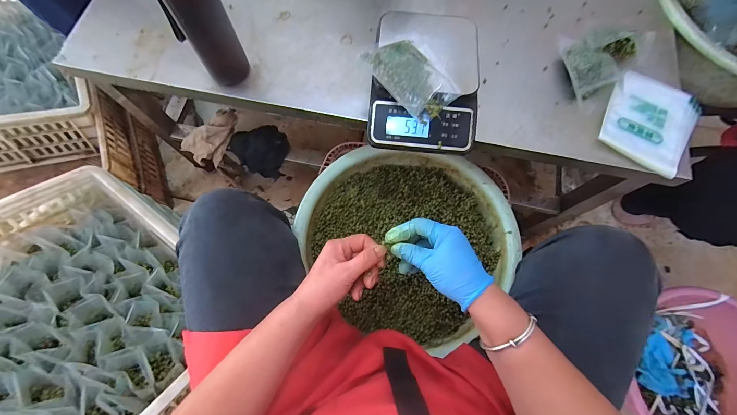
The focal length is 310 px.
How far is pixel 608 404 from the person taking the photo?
28.8 centimetres

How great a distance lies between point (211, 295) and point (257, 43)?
0.411m

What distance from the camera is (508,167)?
37.40 inches

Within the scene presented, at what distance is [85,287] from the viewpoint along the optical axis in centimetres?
50.7

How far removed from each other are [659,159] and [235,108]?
1029 mm

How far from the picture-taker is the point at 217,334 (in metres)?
0.365

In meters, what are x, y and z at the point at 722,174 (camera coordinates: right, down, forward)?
(0.806, -0.074, 0.715)

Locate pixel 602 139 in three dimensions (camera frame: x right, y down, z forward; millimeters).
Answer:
(340, -99, 455)

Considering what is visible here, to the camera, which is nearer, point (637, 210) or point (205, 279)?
point (205, 279)

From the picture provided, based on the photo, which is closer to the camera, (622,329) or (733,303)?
(622,329)

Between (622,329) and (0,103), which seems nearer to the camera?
(622,329)

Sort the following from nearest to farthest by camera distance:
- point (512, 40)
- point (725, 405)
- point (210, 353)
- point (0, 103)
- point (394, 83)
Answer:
point (210, 353) → point (394, 83) → point (512, 40) → point (0, 103) → point (725, 405)

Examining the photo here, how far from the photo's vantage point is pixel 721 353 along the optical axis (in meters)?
0.758

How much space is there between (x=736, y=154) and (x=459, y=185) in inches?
25.15

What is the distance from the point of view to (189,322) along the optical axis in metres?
0.374

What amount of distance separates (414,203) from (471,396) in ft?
1.055

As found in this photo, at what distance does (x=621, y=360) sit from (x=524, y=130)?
1.063ft

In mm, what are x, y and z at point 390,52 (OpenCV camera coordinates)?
(29, -208, 420)

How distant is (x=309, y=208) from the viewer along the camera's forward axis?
55.9 centimetres

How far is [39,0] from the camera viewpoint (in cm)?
65.1

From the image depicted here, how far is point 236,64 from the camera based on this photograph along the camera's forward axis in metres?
0.485

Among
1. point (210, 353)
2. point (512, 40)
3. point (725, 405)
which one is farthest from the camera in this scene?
point (725, 405)

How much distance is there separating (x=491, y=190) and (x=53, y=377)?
72.7 centimetres
